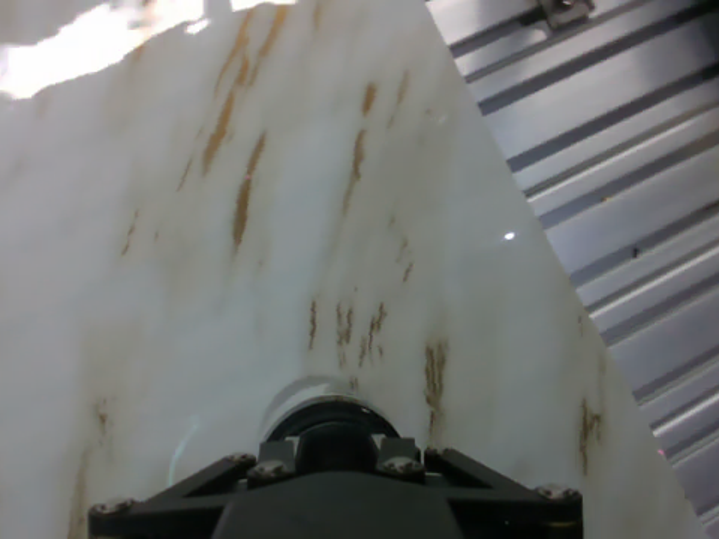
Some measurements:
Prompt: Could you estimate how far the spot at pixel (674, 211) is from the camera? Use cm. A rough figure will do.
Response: approximately 42 cm

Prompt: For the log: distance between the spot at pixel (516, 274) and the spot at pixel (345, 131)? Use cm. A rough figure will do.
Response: approximately 13 cm

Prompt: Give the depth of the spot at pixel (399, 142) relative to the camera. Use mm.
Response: approximately 405 mm

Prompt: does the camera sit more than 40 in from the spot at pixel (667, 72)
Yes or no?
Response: no

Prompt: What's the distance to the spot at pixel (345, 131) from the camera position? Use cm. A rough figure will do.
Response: approximately 40 cm

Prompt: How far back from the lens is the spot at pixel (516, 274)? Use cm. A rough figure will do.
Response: approximately 41 cm

